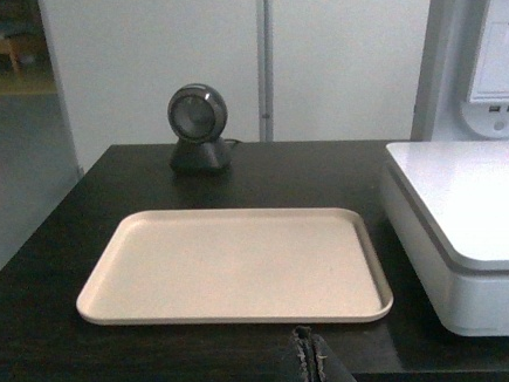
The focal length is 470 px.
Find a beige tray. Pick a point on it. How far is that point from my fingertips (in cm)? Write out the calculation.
Where the fingertips would meet: pixel (304, 359), depth ≈ 10.0 cm
Beige tray: pixel (198, 265), depth ≈ 52.5 cm
Ahead = object depth - fingertip depth = 52.5 - 10.0 = 42.5 cm
Right of the fingertips ≈ -8.1 cm
Down from the fingertips ≈ -0.9 cm
Total distance = √(ahead² + right² + down²) = √(42.5² + (-8.1)² + (-0.9)²) = 43.3 cm
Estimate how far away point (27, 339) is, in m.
0.425
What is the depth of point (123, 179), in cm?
74.0
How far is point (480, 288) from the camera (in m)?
0.368
